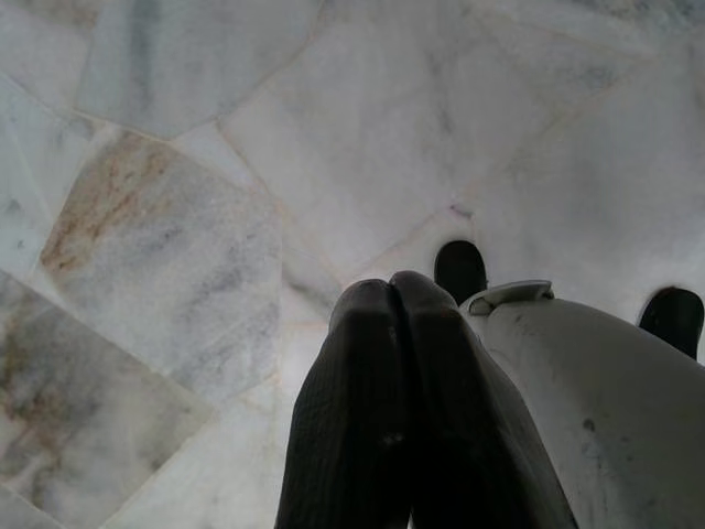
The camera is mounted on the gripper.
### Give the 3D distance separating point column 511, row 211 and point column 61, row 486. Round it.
Approx. 85 centimetres.

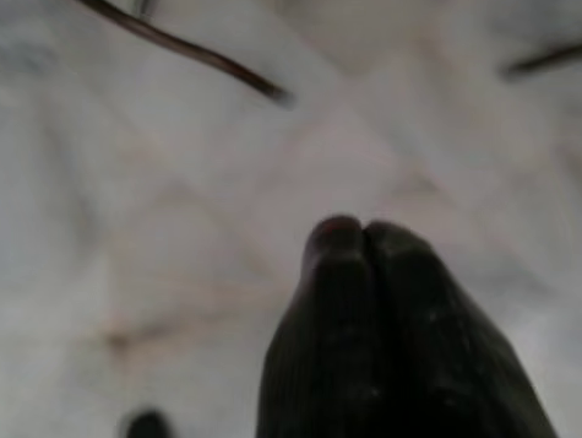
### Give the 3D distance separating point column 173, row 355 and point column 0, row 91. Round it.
Approx. 56 centimetres.

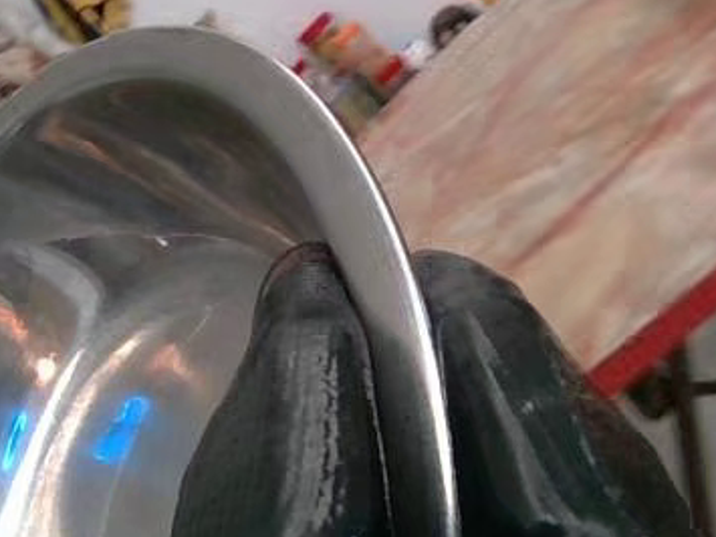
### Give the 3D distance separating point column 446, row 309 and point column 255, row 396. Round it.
Approx. 2 centimetres.

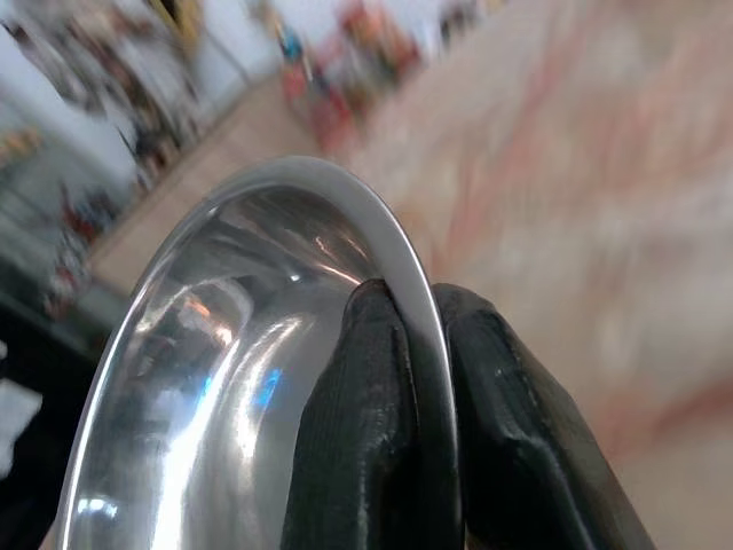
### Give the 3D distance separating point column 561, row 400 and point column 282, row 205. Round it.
Approx. 9 centimetres.

